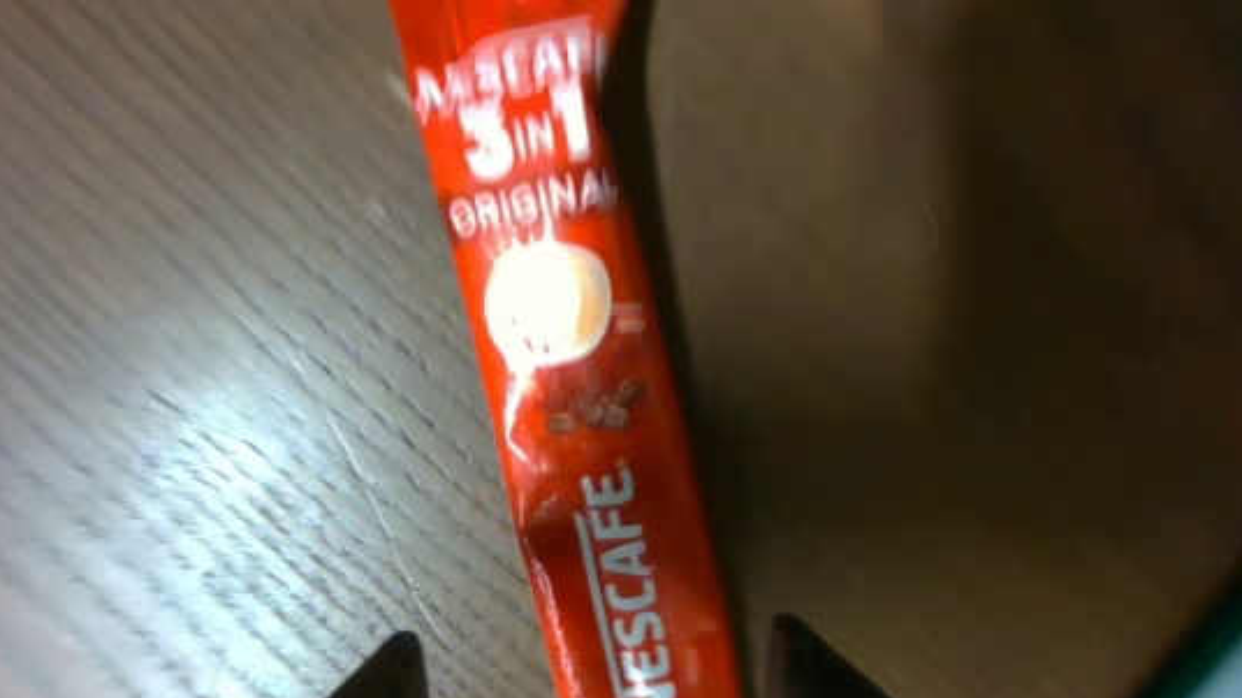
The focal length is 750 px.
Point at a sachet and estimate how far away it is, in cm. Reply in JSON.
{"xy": [575, 464], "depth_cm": 10.4}
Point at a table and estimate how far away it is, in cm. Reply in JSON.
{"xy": [121, 349], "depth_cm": 12.1}
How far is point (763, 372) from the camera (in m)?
0.122
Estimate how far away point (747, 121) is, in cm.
11.5
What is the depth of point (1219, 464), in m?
0.124
